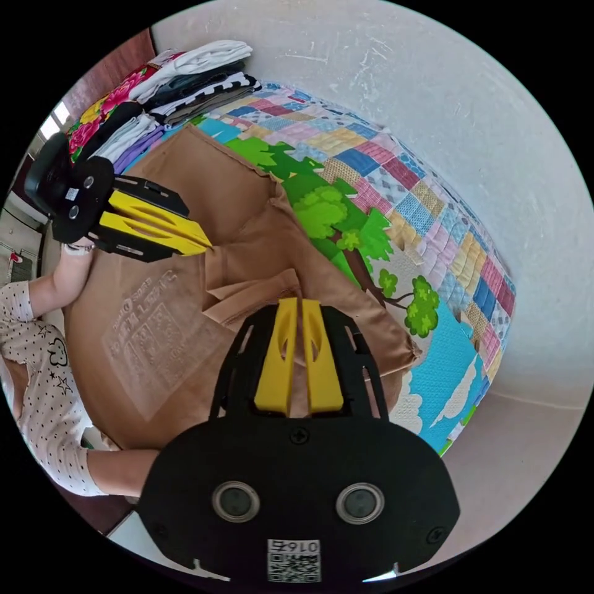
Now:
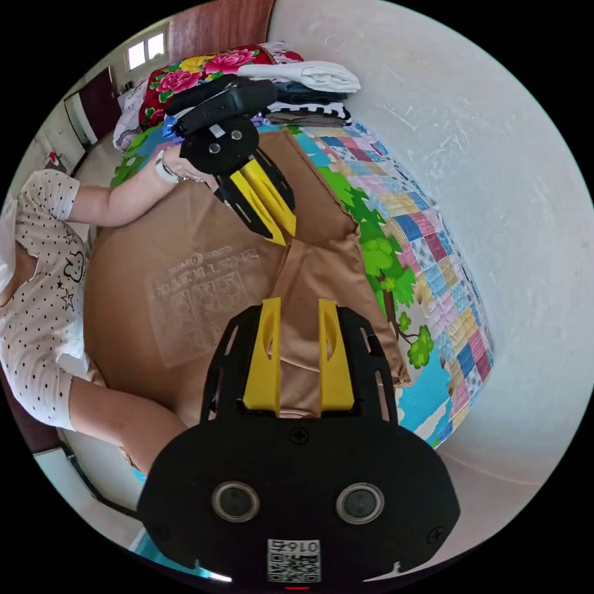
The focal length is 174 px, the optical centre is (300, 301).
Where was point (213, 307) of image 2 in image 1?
[155, 349]
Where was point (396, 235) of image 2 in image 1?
[344, 175]
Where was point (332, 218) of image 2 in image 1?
[251, 189]
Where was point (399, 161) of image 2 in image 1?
[326, 100]
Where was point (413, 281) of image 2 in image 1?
[384, 225]
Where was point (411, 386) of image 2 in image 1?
[422, 362]
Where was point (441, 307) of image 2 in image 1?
[434, 244]
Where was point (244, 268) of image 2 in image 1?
[167, 296]
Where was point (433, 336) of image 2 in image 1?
[435, 285]
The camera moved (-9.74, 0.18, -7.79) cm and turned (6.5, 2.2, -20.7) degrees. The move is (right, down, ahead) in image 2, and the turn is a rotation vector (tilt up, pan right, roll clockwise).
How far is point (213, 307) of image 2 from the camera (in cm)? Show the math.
Same point in image 1: (155, 349)
Lens distortion: too large to triangulate
Estimated depth ≈ 26.5 cm
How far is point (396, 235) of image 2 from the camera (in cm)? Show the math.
Same point in image 1: (344, 175)
Lens distortion: too large to triangulate
Estimated depth ≈ 38.1 cm
